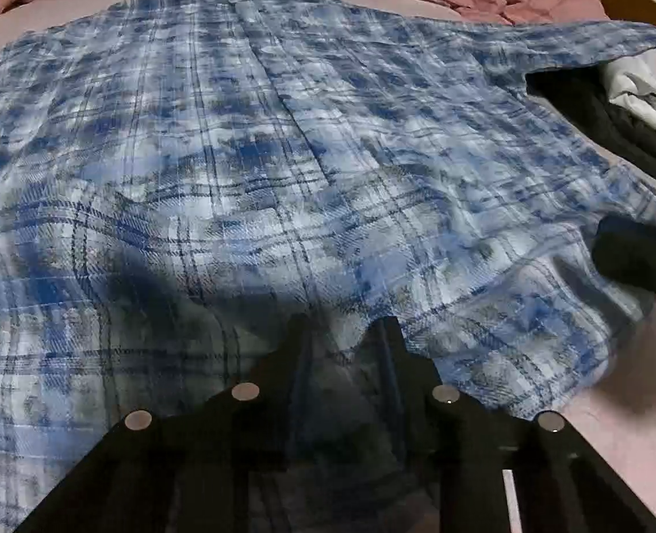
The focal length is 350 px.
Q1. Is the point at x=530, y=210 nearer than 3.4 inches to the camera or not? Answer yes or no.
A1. no

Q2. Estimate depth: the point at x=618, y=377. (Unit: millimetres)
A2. approximately 122 millimetres

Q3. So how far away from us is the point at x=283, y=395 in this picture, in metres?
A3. approximately 0.079 metres

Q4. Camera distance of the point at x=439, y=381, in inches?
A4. approximately 3.3 inches

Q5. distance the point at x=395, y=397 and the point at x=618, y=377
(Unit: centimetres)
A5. approximately 13.2 centimetres

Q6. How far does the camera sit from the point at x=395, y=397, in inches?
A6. approximately 3.2 inches

